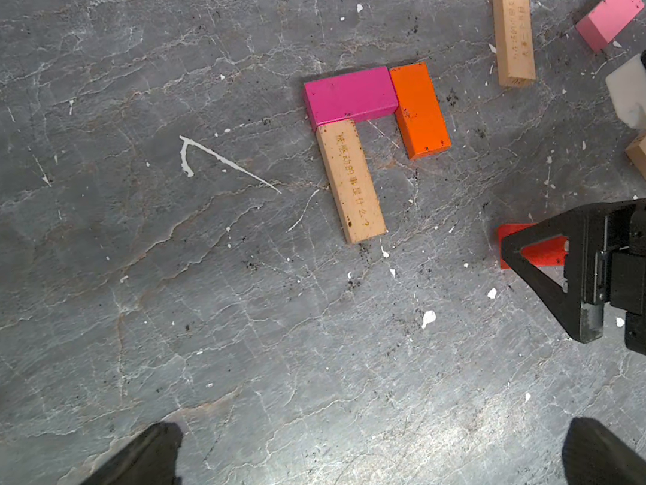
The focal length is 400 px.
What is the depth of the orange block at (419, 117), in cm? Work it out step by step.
Physical span ≈ 6.2 cm
Opposite edges: (404, 66), (430, 154)
Apparent span = √((430 − 404)² + (154 − 66)²) = 92 px
Distance = focal length × physical span / apparent span = 400 × 6.2 / 92 = 27.0 cm
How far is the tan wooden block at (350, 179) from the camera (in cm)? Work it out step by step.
Physical span ≈ 7.5 cm
Opposite edges: (334, 122), (367, 239)
Apparent span = √((367 − 334)² + (239 − 122)²) = 122 px
Distance = focal length × physical span / apparent span = 400 × 7.5 / 122 = 24.6 cm
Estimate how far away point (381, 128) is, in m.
0.29
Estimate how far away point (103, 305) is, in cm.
22.9
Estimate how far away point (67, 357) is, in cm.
22.1
